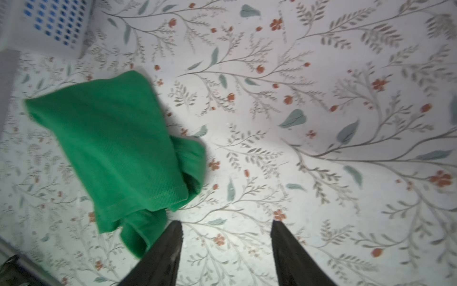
[request] How far do I shift left or right to line up with the white basket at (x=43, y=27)?
[reply] Left 11 inches
[request] How far do I shift left or right to line up with the green cloth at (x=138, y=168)?
[reply] Left 4 inches
[request] Determine if the end effector, advanced 7 inches along its pointing direction, would still be short of the green cloth. Reply YES or NO.
[reply] NO
[request] How far forward until the jaws are level with the white basket?
[reply] 10 inches
